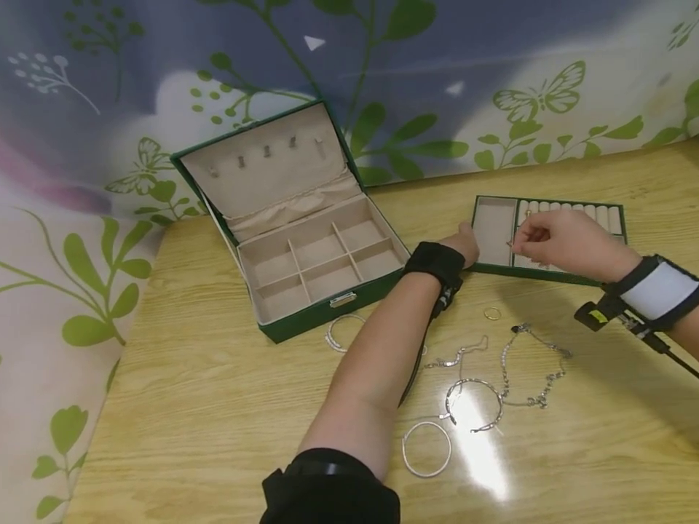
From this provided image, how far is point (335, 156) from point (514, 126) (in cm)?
27.9

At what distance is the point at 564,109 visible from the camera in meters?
0.493

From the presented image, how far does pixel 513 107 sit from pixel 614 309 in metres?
0.343

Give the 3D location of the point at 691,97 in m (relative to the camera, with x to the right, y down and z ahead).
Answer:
(0.517, -0.277, 0.512)

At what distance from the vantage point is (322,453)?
272 mm

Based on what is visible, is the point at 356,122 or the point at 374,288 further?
the point at 356,122

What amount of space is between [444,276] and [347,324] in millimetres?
169

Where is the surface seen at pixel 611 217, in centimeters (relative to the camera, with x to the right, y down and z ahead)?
(38.8, -7.2, 51.0)

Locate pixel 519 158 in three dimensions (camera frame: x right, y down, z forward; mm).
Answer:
(290, -196, 600)

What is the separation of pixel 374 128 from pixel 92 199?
445 millimetres

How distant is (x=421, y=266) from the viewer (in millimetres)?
420

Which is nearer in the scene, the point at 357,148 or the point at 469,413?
the point at 469,413

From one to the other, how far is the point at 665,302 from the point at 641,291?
0.062ft

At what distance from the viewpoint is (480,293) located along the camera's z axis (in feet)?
1.644

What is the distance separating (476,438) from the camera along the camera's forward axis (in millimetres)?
391

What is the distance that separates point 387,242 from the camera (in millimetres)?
574

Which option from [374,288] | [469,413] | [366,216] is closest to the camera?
[469,413]

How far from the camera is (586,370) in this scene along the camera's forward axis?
41.1 cm

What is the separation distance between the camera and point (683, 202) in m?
0.523

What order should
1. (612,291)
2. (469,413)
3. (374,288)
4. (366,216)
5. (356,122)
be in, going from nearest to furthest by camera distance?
(612,291) < (469,413) < (374,288) < (356,122) < (366,216)

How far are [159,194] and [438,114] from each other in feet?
1.596

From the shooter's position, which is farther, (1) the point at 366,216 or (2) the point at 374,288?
(1) the point at 366,216

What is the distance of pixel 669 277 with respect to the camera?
0.280 meters
